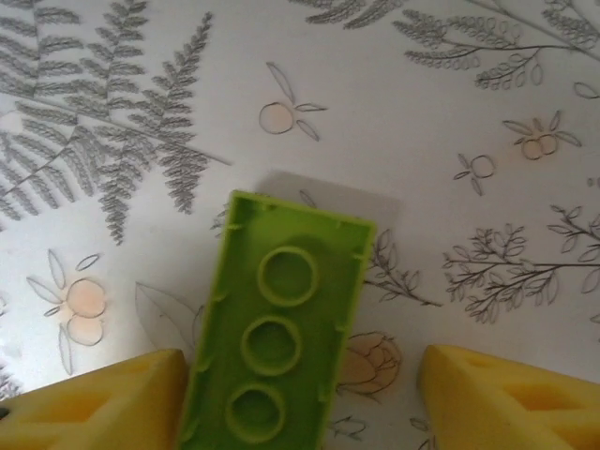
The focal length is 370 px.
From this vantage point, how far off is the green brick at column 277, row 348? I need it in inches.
approximately 3 in
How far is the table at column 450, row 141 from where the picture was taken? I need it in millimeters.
approximately 90 mm
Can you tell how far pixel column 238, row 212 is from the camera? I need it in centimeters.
approximately 8 cm
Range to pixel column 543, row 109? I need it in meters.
approximately 0.09 m
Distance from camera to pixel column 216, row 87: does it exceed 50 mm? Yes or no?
yes
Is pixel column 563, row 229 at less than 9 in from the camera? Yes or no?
yes
